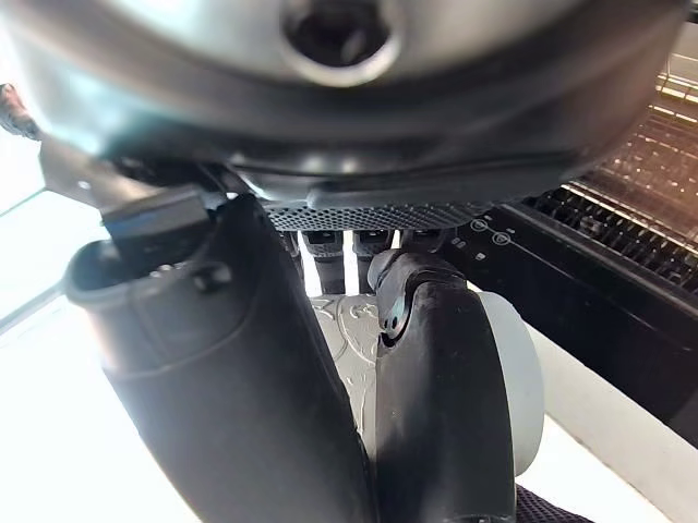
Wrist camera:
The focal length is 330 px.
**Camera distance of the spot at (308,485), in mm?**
66 millimetres.

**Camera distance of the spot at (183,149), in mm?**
47 millimetres.

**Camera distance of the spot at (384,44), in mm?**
39 millimetres.

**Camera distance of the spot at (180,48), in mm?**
38 millimetres.

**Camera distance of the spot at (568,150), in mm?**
56 millimetres.

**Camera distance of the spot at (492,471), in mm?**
74 millimetres.

